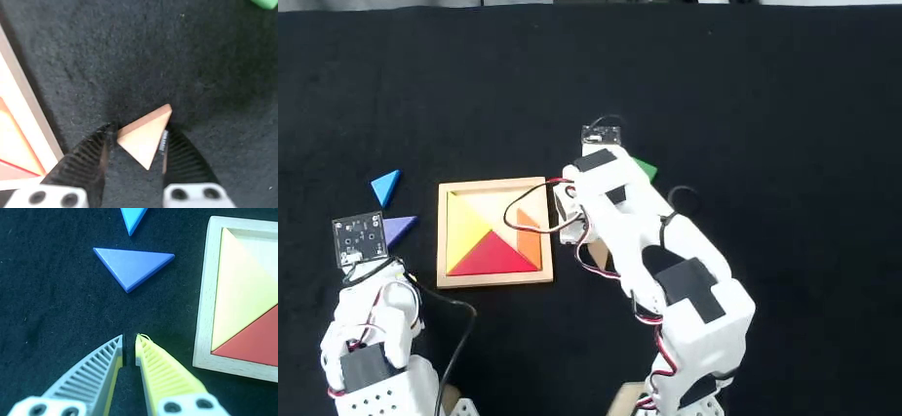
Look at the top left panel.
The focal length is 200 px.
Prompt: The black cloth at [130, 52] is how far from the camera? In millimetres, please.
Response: About 88 millimetres from the camera.

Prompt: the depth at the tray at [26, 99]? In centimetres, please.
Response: Depth: 9.5 centimetres.

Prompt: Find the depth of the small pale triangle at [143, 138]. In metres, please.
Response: Its depth is about 0.111 metres.

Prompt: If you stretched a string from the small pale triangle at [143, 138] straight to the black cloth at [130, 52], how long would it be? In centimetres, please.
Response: 4.9 centimetres

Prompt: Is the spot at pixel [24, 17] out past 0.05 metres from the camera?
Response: Yep.

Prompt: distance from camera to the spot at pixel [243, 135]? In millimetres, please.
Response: 115 millimetres or so.

